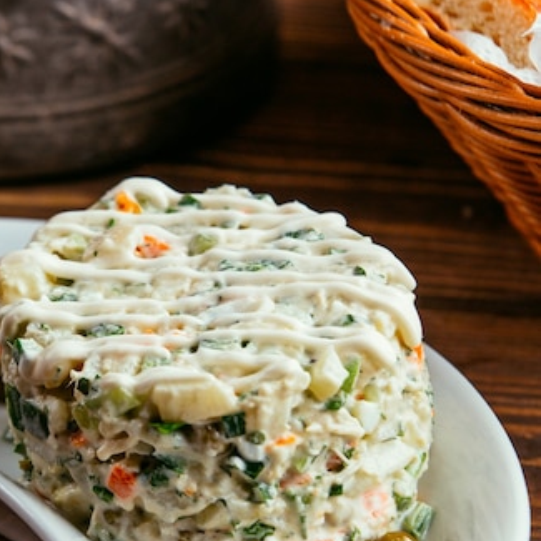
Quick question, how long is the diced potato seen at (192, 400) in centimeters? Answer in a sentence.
At its longest, the diced potato seen at (192, 400) measures roughly 1.4 cm.

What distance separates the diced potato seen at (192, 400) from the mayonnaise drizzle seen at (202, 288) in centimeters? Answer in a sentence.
Going straight from the diced potato seen at (192, 400) to the mayonnaise drizzle seen at (202, 288) covers 3.7 cm.

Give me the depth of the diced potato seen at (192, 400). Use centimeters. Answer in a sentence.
The estimated depth of the diced potato seen at (192, 400) from the camera is 42.1 cm.

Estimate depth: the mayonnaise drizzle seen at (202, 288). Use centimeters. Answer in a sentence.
The z-distance from the camera to the mayonnaise drizzle seen at (202, 288) is 45.2 cm.

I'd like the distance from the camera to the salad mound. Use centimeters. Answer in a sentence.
The distance from the camera to the salad mound comes out to 42.2 cm.

